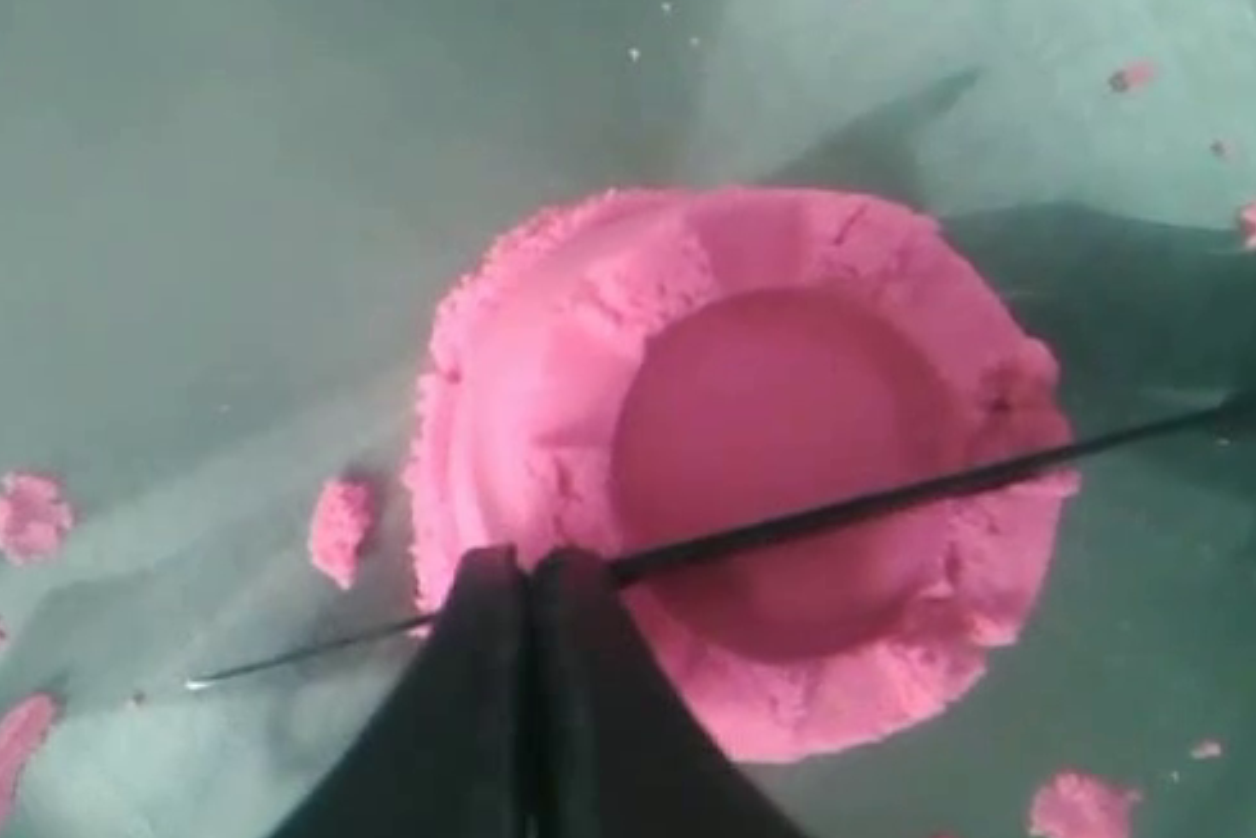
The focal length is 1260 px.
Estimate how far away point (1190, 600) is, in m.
0.178
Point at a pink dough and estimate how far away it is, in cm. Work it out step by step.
Pixel: (1085, 813)
Endpoints: (1033, 801), (1129, 835)
Apparent span = √((1129 - 1033)² + (835 - 801)²) = 102 px
Physical span ≈ 1.4 cm
Distance from the camera = focal length · physical span / apparent span = 1260 · 1.4 / 102 = 17.3 cm
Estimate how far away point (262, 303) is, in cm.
16.0
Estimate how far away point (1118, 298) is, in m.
0.183
